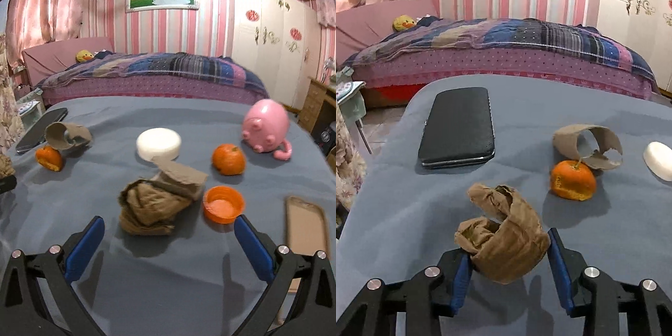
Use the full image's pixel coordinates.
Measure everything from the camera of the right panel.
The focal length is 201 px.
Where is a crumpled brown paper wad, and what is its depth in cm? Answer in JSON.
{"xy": [505, 242], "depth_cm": 9.7}
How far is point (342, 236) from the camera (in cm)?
13.6
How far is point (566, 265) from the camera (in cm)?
8.1
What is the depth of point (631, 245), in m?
0.14
